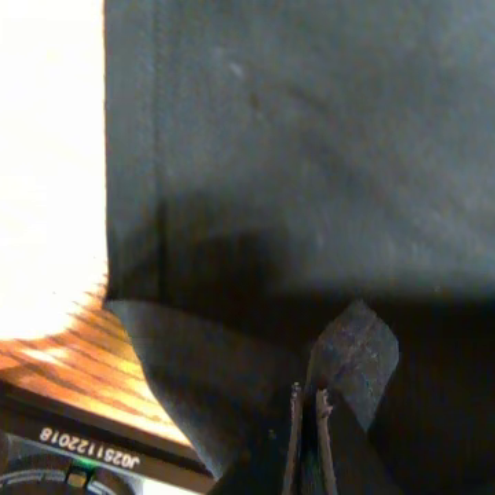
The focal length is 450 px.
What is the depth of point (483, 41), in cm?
15.6
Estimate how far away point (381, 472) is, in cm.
6.0
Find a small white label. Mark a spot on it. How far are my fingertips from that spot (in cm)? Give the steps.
Where the fingertips would meet: at (307, 406), depth ≈ 9.5 cm
Small white label: at (85, 447), depth ≈ 20.0 cm
Ahead = object depth - fingertip depth = 20.0 - 9.5 = 10.5 cm
Right of the fingertips ≈ -10.1 cm
Down from the fingertips ≈ 5.6 cm
Total distance = sqrt(ahead^2 + right^2 + down^2) = sqrt(10.5^2 + (-10.1)^2 + 5.6^2) = 15.6 cm
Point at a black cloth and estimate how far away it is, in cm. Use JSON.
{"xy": [462, 162], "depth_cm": 17.5}
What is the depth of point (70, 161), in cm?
16.9
